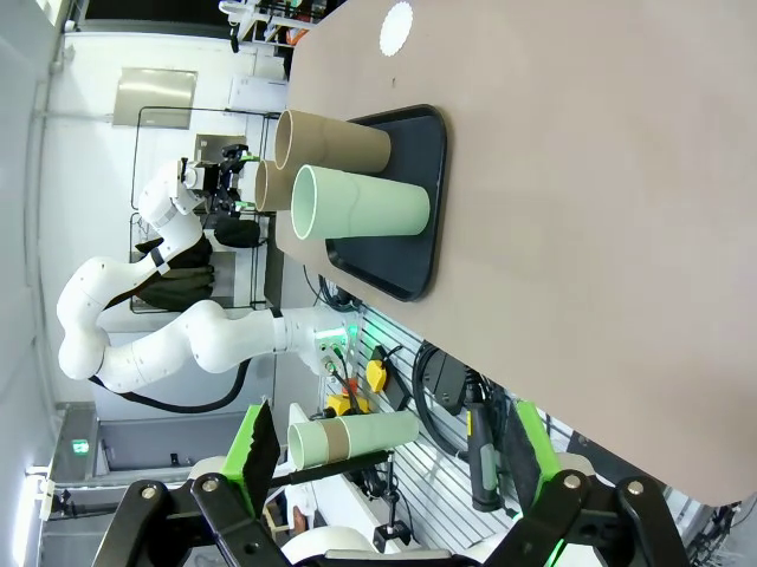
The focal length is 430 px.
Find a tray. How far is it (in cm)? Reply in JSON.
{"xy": [395, 265], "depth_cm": 61.2}
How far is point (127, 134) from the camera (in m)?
3.451
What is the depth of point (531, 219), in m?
0.394
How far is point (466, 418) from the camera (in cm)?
69.6
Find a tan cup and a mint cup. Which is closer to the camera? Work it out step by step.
Tan cup: at (309, 138), depth ≈ 54.2 cm
Mint cup: at (335, 203), depth ≈ 45.8 cm
Comparison: 45.8 < 54.2
Closer to the camera: mint cup
